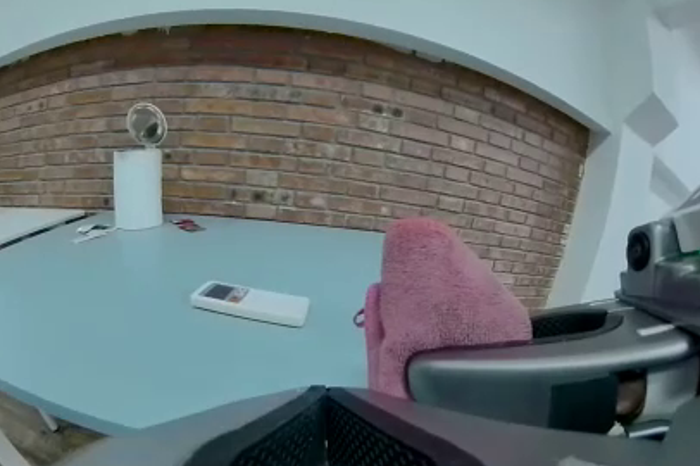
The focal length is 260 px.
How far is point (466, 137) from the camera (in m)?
0.858
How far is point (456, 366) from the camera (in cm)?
8.1
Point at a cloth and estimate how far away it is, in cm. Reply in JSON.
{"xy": [440, 304], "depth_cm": 10.2}
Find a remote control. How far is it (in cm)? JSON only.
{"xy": [250, 304], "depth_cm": 33.0}
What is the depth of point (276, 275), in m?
0.459
